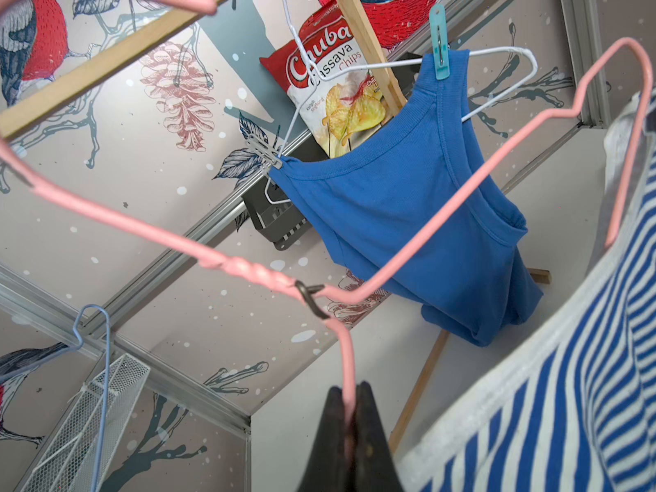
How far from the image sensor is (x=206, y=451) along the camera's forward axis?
652 mm

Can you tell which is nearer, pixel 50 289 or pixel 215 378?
pixel 50 289

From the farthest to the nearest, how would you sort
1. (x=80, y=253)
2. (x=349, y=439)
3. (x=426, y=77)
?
(x=80, y=253) → (x=426, y=77) → (x=349, y=439)

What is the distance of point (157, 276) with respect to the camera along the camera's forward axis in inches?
22.01

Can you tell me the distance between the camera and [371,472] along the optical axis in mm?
61

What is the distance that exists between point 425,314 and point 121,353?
0.64m

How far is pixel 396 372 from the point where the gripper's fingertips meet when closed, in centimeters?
51.8

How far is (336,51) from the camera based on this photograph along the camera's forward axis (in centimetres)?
45.1

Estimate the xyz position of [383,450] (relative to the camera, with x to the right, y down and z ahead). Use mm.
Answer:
(13, 46, 67)

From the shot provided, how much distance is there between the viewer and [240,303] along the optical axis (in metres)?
0.68

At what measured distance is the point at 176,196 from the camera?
1.836ft

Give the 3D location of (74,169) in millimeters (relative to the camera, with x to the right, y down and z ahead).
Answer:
(-437, -125, 501)

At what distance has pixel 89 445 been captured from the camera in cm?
43.2

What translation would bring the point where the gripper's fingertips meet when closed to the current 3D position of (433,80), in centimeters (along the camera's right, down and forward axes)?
(10.1, -20.3, 17.1)

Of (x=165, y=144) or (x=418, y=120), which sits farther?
(x=165, y=144)

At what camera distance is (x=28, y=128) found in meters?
0.21

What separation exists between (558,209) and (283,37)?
64.6 cm

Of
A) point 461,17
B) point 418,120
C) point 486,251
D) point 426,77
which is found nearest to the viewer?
point 426,77

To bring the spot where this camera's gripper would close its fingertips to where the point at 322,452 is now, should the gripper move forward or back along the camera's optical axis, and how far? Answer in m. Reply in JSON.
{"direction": "back", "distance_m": 0.029}

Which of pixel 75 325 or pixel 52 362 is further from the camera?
pixel 75 325

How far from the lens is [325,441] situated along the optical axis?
70mm

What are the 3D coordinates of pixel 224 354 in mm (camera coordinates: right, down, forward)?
(-257, 253, 710)

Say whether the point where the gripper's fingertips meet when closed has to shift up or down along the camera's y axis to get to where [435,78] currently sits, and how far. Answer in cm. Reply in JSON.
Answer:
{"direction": "up", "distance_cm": 20.4}

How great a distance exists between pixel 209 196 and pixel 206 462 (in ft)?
1.79

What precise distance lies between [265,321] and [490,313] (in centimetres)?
51.1

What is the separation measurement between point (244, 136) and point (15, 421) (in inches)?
21.52

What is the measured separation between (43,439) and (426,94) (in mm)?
698
